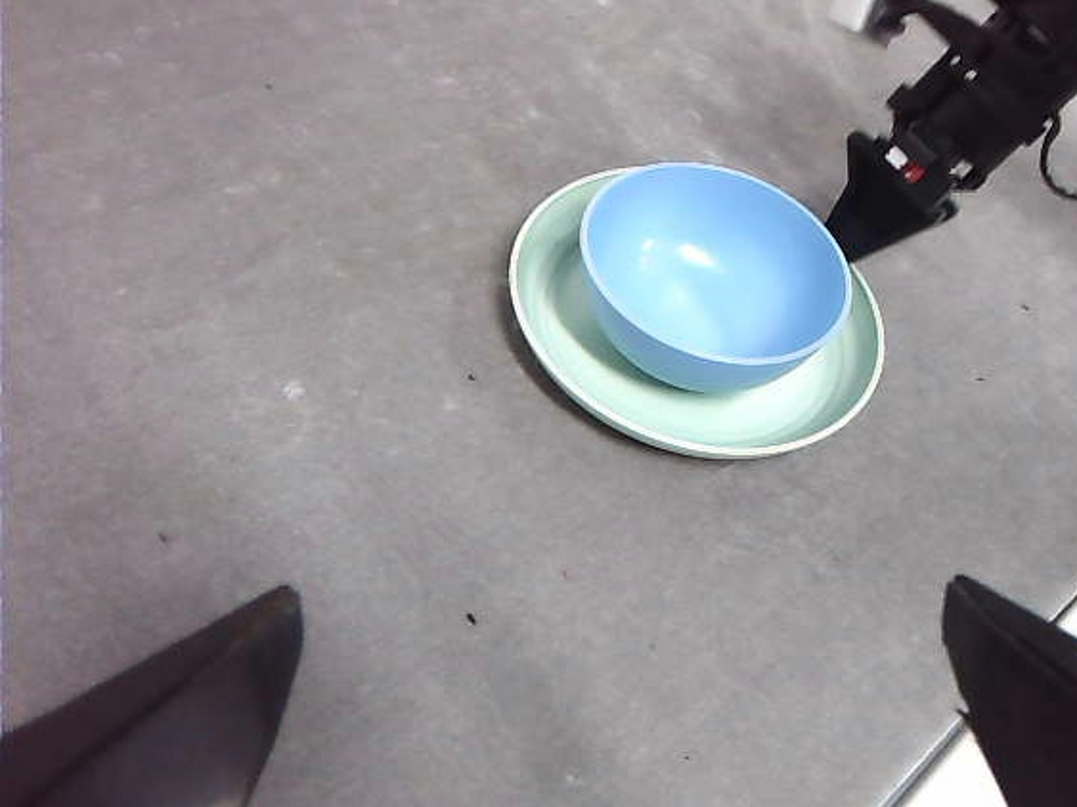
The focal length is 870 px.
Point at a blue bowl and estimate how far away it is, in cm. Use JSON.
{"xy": [720, 282], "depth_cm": 47.7}
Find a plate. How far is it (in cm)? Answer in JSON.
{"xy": [771, 419], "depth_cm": 43.2}
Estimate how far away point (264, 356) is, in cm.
40.3
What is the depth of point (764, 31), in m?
0.68
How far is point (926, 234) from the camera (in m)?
0.56
